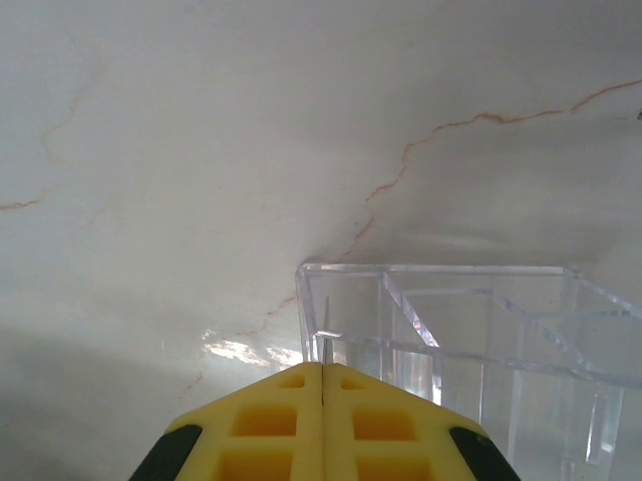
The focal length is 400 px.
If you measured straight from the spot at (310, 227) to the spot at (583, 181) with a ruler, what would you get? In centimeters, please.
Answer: It's about 8.9 cm.
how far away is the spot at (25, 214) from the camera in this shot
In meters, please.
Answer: Roughly 0.179 m from the viewpoint.
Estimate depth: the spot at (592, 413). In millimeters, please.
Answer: The spot at (592, 413) sits about 135 mm away.
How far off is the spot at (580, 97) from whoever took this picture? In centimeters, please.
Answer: 11.4 cm, roughly.
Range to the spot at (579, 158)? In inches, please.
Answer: Roughly 4.7 in.
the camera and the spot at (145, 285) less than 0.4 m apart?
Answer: Yes
